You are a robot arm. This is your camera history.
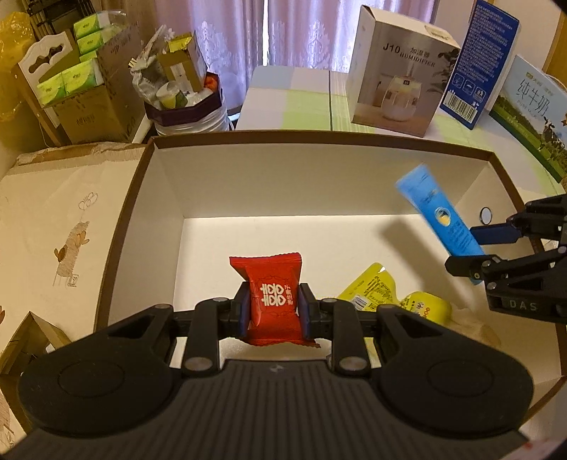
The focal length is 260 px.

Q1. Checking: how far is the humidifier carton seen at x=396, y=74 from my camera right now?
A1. About 11.6 inches

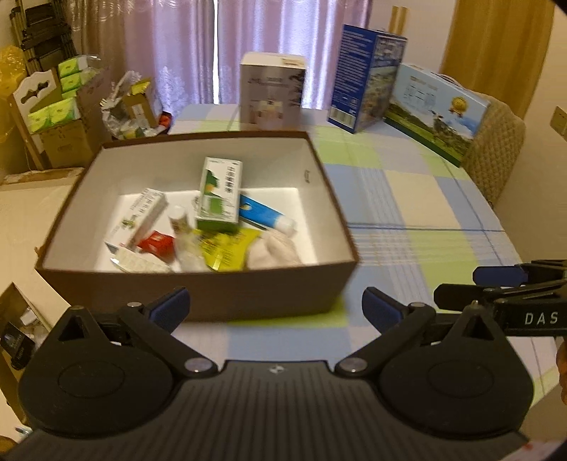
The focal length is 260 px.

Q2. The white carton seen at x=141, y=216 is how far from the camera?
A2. About 14.1 inches

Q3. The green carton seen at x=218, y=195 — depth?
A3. About 14.0 inches

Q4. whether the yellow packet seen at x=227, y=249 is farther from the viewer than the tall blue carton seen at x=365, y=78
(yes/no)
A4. No

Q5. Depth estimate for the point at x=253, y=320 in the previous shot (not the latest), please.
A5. About 4.7 inches

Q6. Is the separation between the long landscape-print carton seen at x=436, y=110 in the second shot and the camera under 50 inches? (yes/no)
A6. Yes

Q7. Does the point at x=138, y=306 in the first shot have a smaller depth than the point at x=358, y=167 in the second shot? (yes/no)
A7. Yes

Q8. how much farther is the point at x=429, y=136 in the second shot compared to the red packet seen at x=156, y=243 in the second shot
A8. About 11.2 inches

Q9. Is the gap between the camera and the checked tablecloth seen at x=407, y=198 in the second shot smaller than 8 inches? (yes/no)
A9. No

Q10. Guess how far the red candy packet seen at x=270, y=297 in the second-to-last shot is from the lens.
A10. About 4.9 inches

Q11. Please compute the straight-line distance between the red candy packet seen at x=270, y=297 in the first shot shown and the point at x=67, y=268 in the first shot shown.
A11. About 26.1 inches

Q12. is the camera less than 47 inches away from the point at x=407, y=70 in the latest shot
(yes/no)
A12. Yes

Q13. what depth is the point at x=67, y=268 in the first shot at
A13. About 20.2 inches

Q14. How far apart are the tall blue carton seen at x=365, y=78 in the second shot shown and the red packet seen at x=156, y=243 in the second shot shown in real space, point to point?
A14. About 21.5 inches

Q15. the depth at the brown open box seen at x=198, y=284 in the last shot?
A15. About 8.7 inches

